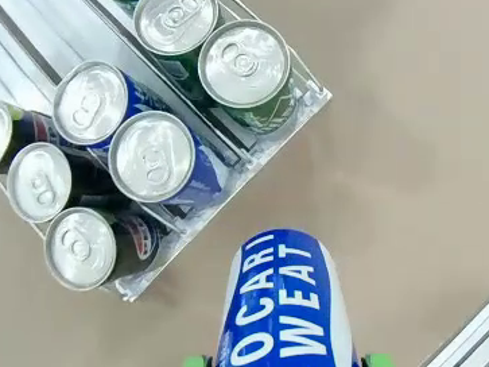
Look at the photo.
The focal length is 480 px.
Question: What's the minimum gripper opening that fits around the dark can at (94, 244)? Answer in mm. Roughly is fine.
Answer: 48 mm

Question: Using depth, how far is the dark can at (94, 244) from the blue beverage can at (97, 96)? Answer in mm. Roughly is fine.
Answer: 91 mm

